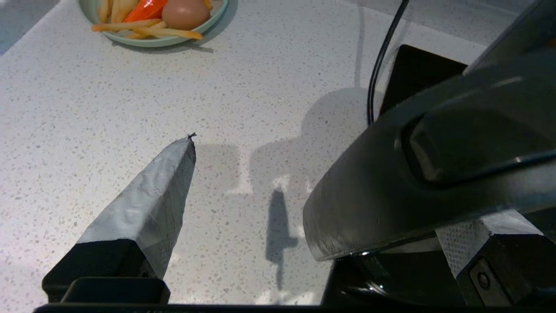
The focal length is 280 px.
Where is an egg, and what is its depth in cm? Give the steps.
Pixel: (185, 12)
Endpoints: (162, 15), (210, 15)
Apparent size = 210 − 162 = 48 px
Real size ≈ 6.0 cm
Depth = focal length × real size ÷ apparent size = 280 × 6.0 ÷ 48 = 35.0 cm
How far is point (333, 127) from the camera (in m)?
0.34
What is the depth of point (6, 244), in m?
0.27
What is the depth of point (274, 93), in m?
0.35
